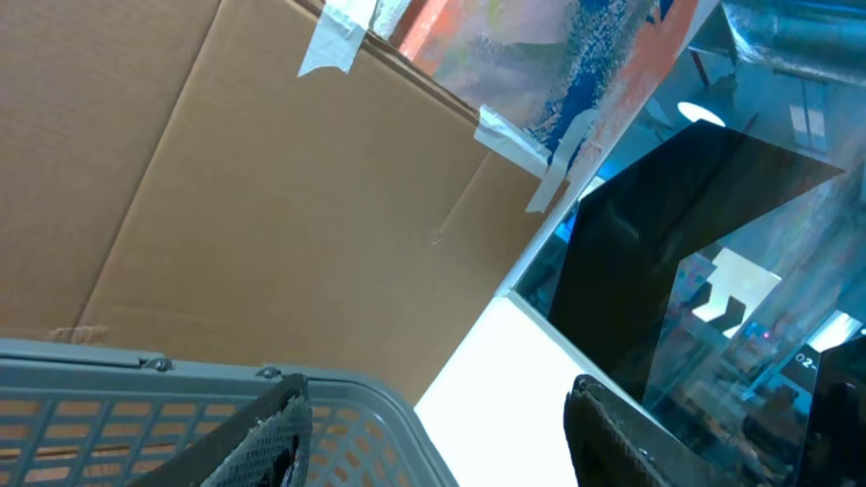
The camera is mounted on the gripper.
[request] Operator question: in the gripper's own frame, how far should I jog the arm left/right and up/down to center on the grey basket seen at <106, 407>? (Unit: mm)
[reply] Left: 256 millimeters; down: 191 millimeters.
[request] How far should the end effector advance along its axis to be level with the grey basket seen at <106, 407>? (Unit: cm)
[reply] 17.6 centimeters.
